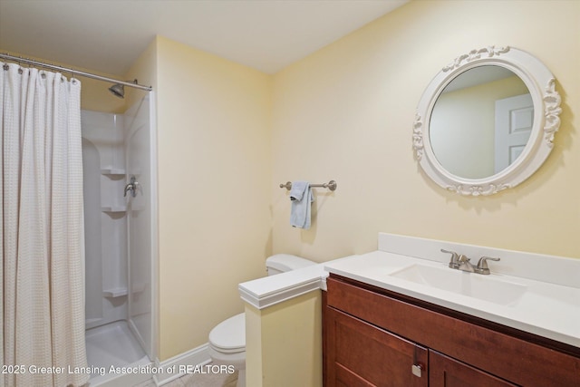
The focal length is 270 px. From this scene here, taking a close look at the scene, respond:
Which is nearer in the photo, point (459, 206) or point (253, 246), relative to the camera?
point (459, 206)

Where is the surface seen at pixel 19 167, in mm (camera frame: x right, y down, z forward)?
(-1522, -148, 1494)

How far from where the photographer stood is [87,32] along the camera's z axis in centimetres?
176

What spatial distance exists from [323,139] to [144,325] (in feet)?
6.57

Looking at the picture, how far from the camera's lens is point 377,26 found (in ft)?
5.35

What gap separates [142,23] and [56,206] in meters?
1.23

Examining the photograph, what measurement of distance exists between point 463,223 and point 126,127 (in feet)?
8.85

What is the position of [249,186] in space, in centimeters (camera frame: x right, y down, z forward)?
(-35, -6, 232)

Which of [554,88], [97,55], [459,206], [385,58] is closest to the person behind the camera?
[554,88]

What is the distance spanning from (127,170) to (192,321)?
146cm

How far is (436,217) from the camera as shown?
139 cm

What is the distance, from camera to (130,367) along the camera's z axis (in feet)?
6.00

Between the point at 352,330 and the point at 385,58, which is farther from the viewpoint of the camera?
the point at 385,58

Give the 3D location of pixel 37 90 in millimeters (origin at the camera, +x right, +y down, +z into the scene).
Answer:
(-1471, -602, 1548)

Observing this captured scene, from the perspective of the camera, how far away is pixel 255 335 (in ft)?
3.95

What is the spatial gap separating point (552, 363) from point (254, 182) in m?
2.01

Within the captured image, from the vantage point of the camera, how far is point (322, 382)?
1412mm

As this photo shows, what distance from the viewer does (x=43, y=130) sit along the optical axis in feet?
5.10

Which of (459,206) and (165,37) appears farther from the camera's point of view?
(165,37)

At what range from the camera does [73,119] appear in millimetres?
1653

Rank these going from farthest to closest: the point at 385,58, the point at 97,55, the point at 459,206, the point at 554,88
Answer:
the point at 97,55 → the point at 385,58 → the point at 459,206 → the point at 554,88

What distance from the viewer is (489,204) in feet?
4.00

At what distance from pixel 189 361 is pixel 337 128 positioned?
1.99 m
